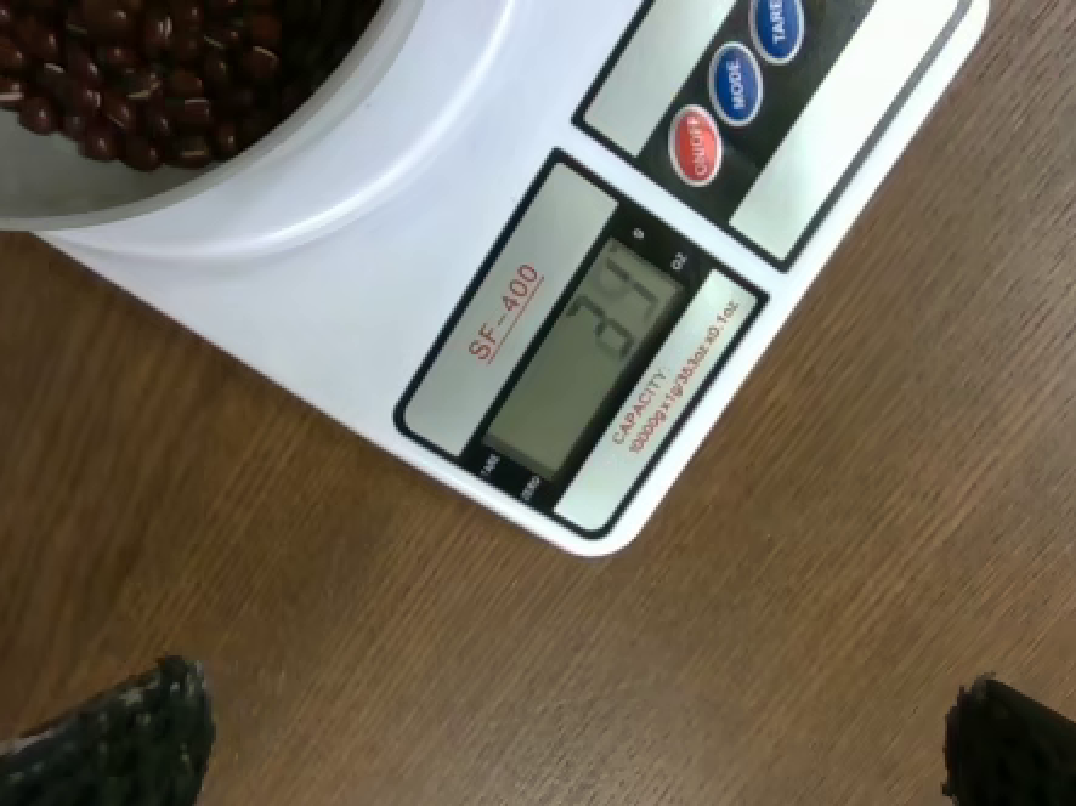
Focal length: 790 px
Prompt: I'm about to grab the display. How wide is it? A rough figure will do.
Response: 19 millimeters

Prompt: What's the as-the-crow-flies distance from the display @ (623, 302) to the white scale @ (508, 263)?
1: 6 millimeters
2: 26 millimeters
3: 12 millimeters
Response: 2

Prompt: real length of the display?
1: 51 millimeters
2: 112 millimeters
Response: 1

Prompt: Need depth of the display from the camera.
1: 70 millimeters
2: 265 millimeters
3: 170 millimeters
4: 109 millimeters
Response: 3

